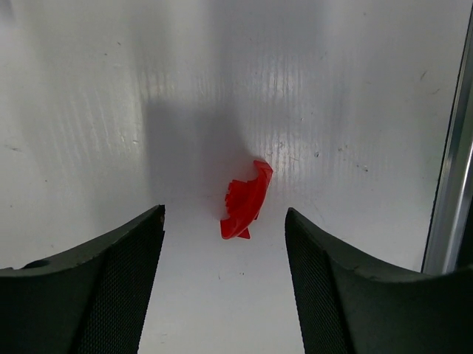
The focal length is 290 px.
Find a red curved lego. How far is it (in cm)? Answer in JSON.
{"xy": [246, 203], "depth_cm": 17.6}
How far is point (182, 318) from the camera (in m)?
0.219
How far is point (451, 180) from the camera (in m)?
0.199
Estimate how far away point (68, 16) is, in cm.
14.7
